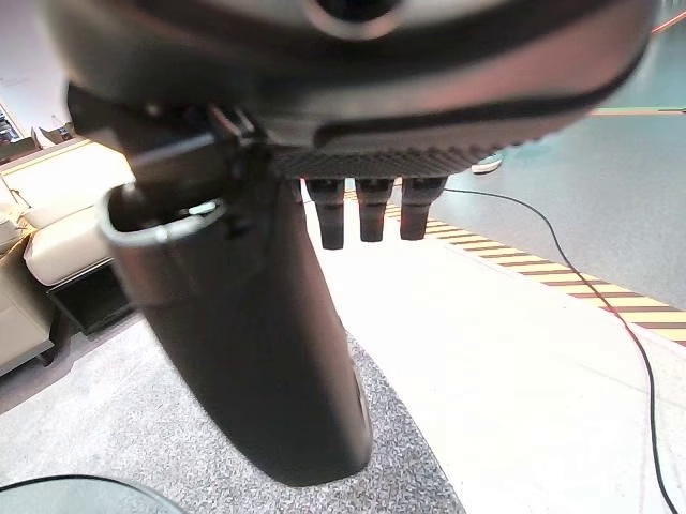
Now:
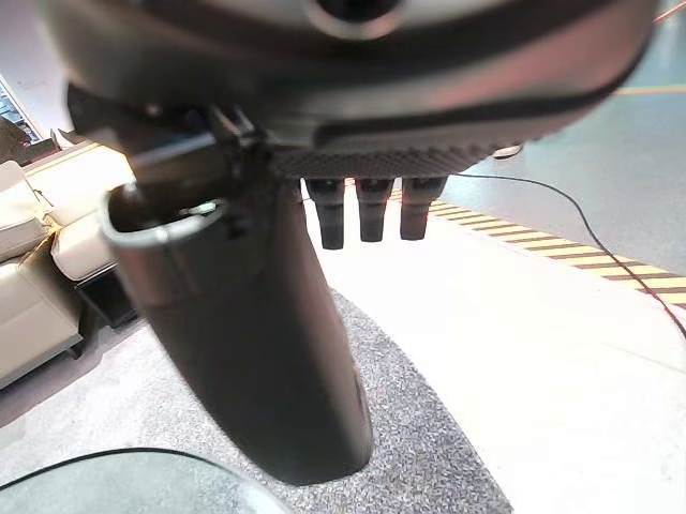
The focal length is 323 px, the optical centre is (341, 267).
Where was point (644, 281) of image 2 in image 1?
[607, 299]
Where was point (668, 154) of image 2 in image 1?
[637, 176]
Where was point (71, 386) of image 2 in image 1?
[39, 394]
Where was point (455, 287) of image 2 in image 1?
[430, 301]
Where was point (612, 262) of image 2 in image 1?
[578, 280]
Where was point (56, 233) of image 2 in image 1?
[30, 236]
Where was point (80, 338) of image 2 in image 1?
[51, 345]
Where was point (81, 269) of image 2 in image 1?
[55, 273]
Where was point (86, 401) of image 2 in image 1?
[54, 410]
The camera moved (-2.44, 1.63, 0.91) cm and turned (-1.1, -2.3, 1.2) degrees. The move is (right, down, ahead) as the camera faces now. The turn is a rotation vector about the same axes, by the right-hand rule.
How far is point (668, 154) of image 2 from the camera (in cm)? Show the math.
Match in image 1: (637, 176)
Lens distortion: small
Corrected for the turn = (637, 176) rotated by (1.1, 2.3, -1.2) degrees = (662, 159)
Parallax in x = 662 - 668 = -6 px, too small to triangulate
Depth ≈ 113.1 cm
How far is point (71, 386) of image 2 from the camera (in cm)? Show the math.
Match in image 1: (39, 394)
Lens distortion: small
Corrected for the turn = (39, 394) rotated by (1.1, 2.3, -1.2) degrees = (67, 388)
Parallax in x = 67 - 71 = -4 px, too small to triangulate
Depth ≈ 101.8 cm
